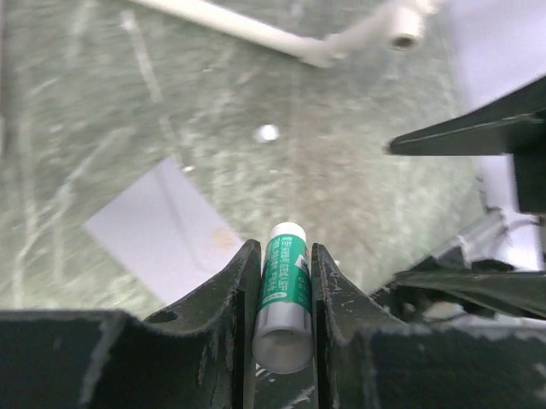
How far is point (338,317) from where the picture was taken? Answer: 0.075 meters.
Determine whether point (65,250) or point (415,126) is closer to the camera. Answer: Point (65,250).
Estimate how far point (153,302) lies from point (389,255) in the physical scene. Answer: 0.368 meters.
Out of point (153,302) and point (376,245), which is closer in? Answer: Point (153,302).
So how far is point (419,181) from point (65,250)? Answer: 0.540 meters.
